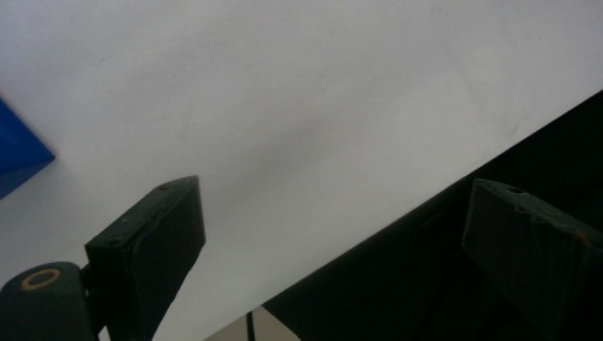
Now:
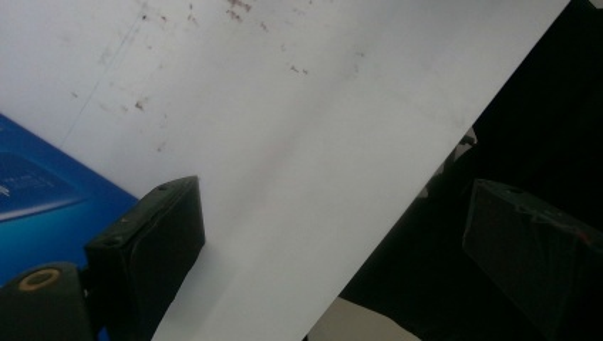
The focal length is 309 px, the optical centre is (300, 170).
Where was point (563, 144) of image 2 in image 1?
[584, 209]
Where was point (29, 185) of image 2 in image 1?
out of view
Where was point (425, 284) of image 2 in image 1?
[360, 321]
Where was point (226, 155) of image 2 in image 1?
[149, 27]
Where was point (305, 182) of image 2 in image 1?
[264, 126]
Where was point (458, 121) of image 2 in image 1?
[510, 127]
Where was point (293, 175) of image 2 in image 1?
[251, 108]
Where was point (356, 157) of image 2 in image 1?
[356, 119]
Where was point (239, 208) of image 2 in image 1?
[140, 126]
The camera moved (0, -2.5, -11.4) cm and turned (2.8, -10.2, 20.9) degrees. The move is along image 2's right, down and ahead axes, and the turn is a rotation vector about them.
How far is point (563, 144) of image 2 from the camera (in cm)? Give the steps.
Match in image 1: (584, 209)
Lens distortion: small
Corrected for the turn = (584, 209) rotated by (-2.8, 10.2, -20.9) degrees = (702, 96)
Parallax in x = 702 − 563 = 139 px
Pixels from centre = 702 − 300 = 402 px
Depth = (focal length × move right − pixels from centre × move ahead) / parallax = (309 × 0 − 402 × (-11.4)) / 139 = (0 − (-4582.8)) / 139 = 4582.8 / 139 = 33.0 cm
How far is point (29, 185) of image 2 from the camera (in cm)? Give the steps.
Match in image 1: out of view, so can't triangulate
Depth ≈ 21.5 cm
